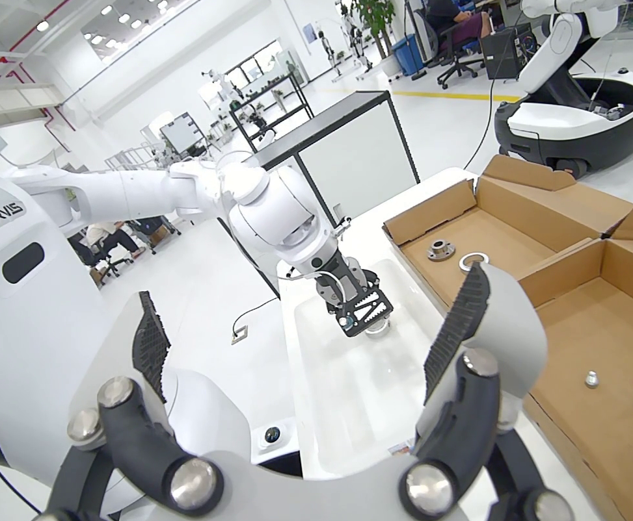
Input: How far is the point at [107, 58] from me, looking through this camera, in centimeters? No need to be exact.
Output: 566 cm
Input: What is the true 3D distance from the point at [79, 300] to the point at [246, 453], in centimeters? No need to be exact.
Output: 36 cm
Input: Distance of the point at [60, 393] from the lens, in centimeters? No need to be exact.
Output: 34 cm
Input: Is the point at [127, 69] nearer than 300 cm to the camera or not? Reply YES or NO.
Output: NO
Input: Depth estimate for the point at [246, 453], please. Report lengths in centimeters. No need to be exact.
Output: 52 cm
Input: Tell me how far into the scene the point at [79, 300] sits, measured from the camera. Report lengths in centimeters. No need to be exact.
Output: 39 cm
